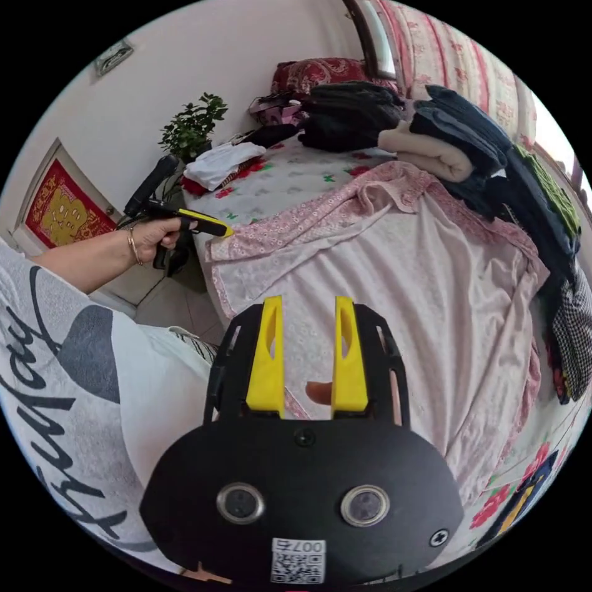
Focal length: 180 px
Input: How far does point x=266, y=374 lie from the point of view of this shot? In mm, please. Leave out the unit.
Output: 69
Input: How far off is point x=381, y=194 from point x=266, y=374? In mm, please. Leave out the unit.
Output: 435
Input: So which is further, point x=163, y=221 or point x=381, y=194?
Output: point x=381, y=194
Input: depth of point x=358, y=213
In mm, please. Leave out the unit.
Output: 337
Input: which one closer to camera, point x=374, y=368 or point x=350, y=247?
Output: point x=374, y=368
